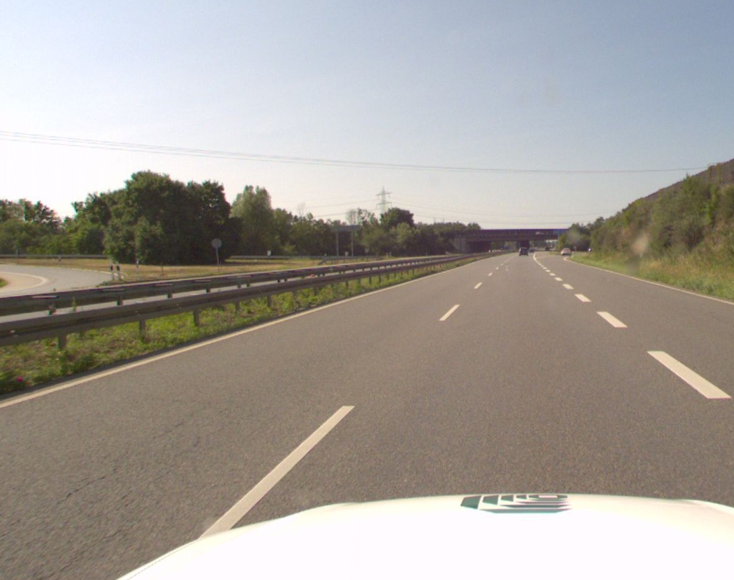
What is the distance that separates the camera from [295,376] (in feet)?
27.3

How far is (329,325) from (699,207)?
32.5m

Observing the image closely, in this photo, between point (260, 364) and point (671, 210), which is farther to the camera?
point (671, 210)

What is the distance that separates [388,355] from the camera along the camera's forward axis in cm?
950

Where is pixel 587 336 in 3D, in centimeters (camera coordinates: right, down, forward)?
(382, 80, 1074)

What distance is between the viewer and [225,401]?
7144mm

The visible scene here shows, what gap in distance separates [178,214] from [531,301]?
67775mm

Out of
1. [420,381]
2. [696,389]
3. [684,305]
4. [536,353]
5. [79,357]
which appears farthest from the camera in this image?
[684,305]

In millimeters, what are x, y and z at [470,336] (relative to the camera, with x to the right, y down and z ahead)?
(1864, 793, 11255)

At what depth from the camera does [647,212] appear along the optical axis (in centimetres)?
5804

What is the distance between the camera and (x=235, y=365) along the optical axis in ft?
30.4

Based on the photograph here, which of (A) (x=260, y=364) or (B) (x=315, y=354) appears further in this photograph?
(B) (x=315, y=354)

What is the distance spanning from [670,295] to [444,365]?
42.7ft

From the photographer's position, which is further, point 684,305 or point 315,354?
point 684,305

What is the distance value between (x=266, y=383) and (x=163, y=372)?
170cm

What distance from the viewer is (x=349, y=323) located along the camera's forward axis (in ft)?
45.6

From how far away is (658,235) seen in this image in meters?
42.1

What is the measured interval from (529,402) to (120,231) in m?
78.6

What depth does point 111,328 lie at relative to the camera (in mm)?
13507

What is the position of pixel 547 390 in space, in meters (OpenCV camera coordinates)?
(1.94, 1.06, 6.75)

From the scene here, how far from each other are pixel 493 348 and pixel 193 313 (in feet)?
29.2

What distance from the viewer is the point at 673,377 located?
6.96 metres

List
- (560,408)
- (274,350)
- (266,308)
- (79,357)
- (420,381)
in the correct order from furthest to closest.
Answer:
(266,308)
(274,350)
(79,357)
(420,381)
(560,408)
